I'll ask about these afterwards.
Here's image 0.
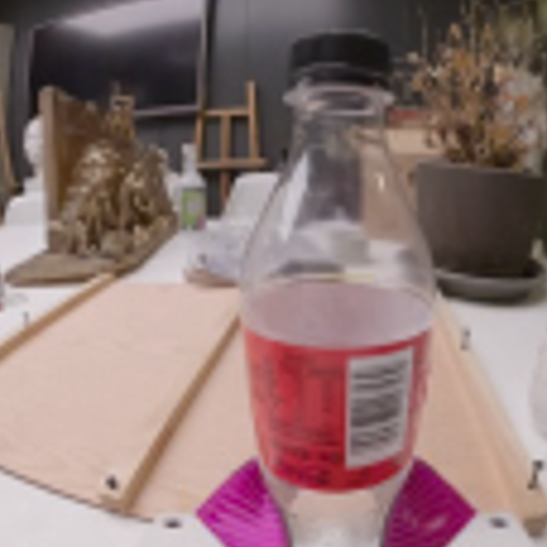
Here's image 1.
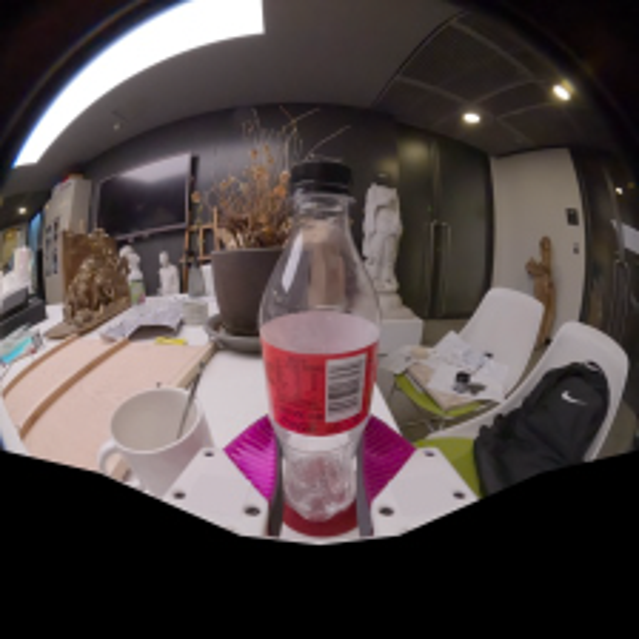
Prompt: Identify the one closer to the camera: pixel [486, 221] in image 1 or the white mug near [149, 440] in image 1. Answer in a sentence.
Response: Looking at pixel [486, 221] in image 1 and the white mug near [149, 440] in image 1, what sits nearer the lens is the white mug near [149, 440] in image 1.

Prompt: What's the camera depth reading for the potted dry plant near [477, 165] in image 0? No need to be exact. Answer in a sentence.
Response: The potted dry plant near [477, 165] in image 0 is at a depth of 0.60 meters.

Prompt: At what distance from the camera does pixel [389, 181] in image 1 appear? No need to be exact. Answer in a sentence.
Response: Looking through the camera, pixel [389, 181] in image 1 is about 2.53 meters away.

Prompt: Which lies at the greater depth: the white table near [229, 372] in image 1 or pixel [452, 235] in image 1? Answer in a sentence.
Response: Out of the white table near [229, 372] in image 1 and pixel [452, 235] in image 1, the one further from the camera is pixel [452, 235] in image 1.

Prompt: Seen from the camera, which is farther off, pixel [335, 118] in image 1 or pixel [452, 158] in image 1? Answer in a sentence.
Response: Of pixel [335, 118] in image 1 and pixel [452, 158] in image 1, the more distant from the viewpoint is pixel [452, 158] in image 1.

